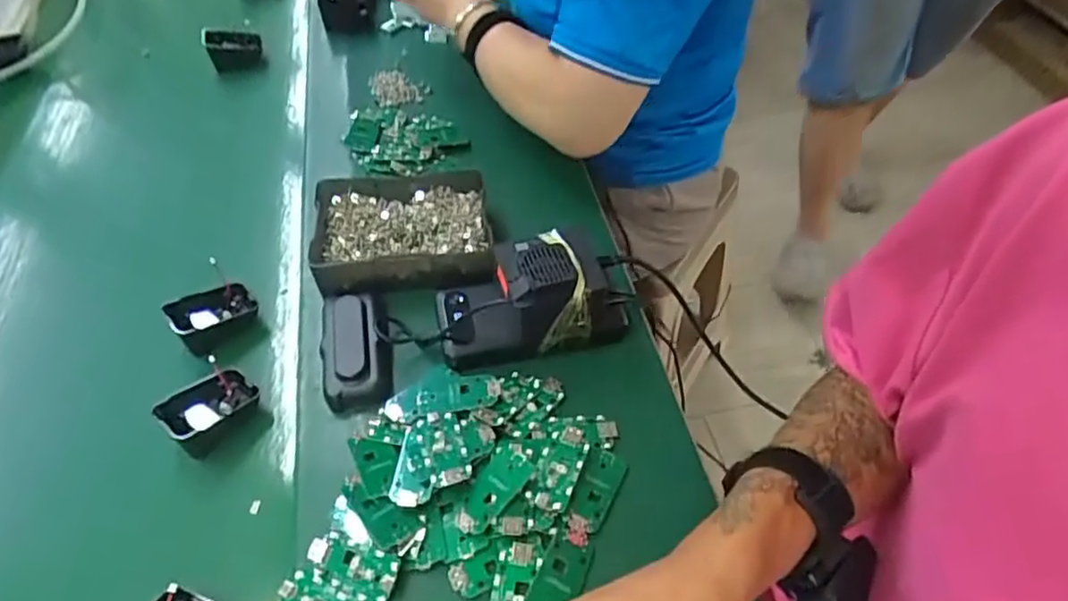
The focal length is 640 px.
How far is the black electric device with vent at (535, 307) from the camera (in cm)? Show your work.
Opposite edges: (442, 330), (630, 294)
Real span ≈ 15.5 cm
Span in pixels = √((630 − 442)² + (330 − 294)²) = 191 px
Depth = focal length × real span ÷ span in pixels = 640 × 15.5 ÷ 191 = 51.9 cm
